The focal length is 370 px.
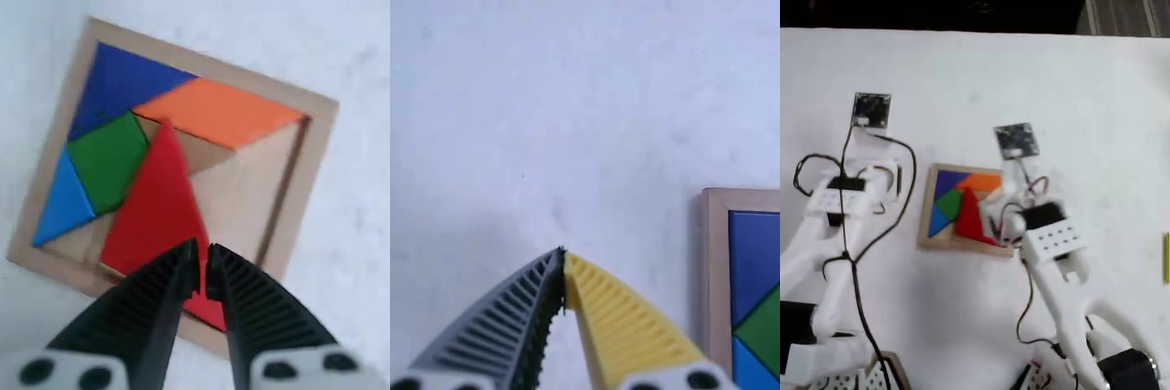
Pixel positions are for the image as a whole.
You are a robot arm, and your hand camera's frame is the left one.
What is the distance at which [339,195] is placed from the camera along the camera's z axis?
160 mm

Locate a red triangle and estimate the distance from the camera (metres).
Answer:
(156,202), 0.162 metres

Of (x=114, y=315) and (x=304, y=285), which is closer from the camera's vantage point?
(x=114, y=315)

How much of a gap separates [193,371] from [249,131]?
0.368 feet

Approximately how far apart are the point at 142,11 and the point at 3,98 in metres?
0.08

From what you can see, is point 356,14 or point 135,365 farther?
point 356,14

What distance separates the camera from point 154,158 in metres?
0.16

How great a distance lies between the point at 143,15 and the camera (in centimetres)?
17.1

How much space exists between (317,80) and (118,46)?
0.09 meters

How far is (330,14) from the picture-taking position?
159 millimetres

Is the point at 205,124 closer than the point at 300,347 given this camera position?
No

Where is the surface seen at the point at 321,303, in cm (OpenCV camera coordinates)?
(5.7, 4.9, 16.1)

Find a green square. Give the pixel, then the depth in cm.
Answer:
[108, 159], 16.5 cm

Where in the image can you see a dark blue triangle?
(124, 80)

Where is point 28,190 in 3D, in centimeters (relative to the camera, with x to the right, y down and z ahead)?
(-7.9, -0.2, 18.1)

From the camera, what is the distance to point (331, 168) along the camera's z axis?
0.526ft

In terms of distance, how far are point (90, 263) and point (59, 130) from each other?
0.06 meters

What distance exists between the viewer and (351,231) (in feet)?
0.52

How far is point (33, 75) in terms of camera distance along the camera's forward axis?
0.18m

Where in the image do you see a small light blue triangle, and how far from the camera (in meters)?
(63, 202), 0.170 meters

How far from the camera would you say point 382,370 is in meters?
0.16
